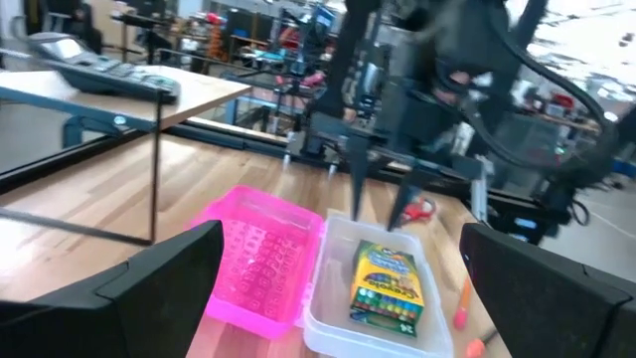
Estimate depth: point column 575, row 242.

262.1 centimeters

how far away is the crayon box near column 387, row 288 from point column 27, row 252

36.0 centimeters

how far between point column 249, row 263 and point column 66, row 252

18.4 centimeters

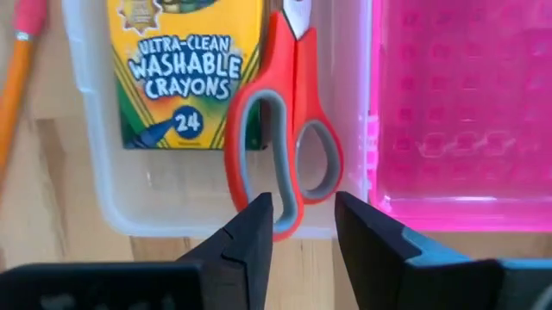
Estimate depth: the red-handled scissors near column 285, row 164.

13.1 centimeters

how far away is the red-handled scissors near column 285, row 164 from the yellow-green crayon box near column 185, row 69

6.4 centimeters

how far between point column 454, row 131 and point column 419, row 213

5.2 centimeters

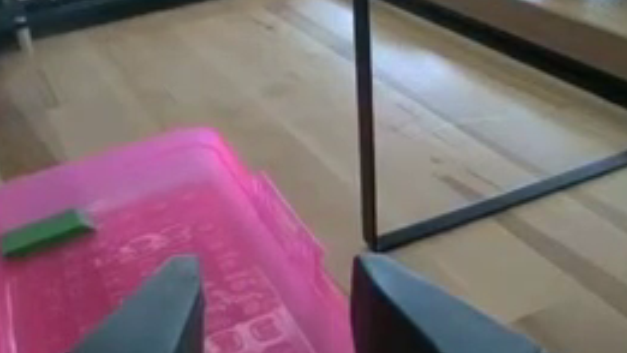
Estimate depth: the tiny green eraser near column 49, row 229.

39.2 centimeters

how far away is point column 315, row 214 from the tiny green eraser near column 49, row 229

13.9 centimeters

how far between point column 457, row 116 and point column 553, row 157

7.3 centimeters

